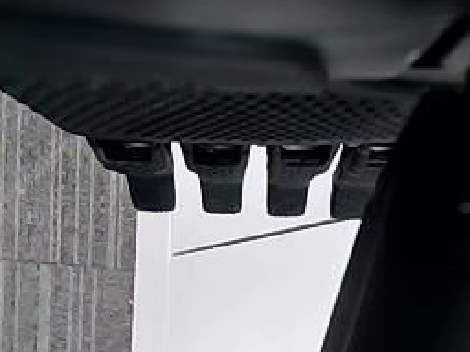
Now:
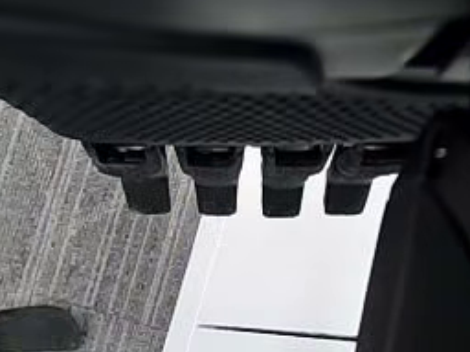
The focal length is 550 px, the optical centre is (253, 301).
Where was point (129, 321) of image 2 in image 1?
[96, 268]
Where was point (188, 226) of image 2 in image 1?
hidden
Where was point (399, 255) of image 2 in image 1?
on the gripper
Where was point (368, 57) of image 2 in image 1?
on the gripper
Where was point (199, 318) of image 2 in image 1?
[169, 247]
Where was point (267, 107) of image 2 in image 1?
on the gripper
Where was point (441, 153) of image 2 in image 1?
on the gripper
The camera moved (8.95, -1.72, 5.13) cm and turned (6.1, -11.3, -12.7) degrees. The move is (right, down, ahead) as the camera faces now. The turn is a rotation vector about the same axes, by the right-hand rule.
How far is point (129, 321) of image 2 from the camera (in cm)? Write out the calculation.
In image 1: (96, 268)
Lens distortion: small
Without the rotation = (96, 268) rotated by (-6.1, 11.3, 12.7) degrees = (212, 306)
Shift in x = 212 - 129 = 83 px
Pixels from centre = 212 - 253 = -41 px
Depth = (focal length × move right - pixels from centre × move ahead) / shift = (550 × 8.95 - (-41) × 5.13) / 83 = (4922.5 - (-210.33)) / 83 = 5132.83 / 83 = 61.8 cm
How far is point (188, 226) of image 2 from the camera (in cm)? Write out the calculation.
In image 1: hidden, so can't triangulate
Estimated depth ≈ 64.3 cm
